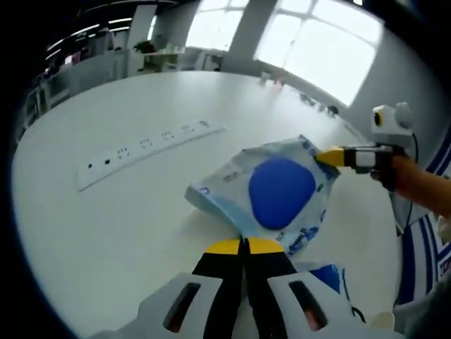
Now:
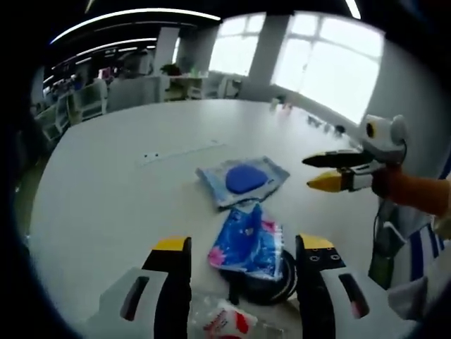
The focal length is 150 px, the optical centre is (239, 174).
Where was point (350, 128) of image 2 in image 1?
[341, 109]
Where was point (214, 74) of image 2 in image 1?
[191, 49]
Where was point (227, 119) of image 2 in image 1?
[218, 92]
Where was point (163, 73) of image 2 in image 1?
[137, 51]
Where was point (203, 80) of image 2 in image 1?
[179, 56]
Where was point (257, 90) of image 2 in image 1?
[239, 65]
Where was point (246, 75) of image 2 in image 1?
[227, 50]
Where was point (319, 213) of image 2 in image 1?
[361, 228]
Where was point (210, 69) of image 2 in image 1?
[187, 45]
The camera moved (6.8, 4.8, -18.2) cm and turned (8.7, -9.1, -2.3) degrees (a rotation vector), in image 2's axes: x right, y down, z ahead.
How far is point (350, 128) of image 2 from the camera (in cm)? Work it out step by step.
Match in image 1: (341, 109)
Lens distortion: too large to triangulate
Depth ≈ 163.7 cm
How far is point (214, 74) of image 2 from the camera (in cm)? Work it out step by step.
Match in image 1: (191, 49)
Lens distortion: too large to triangulate
Depth ≈ 232.5 cm
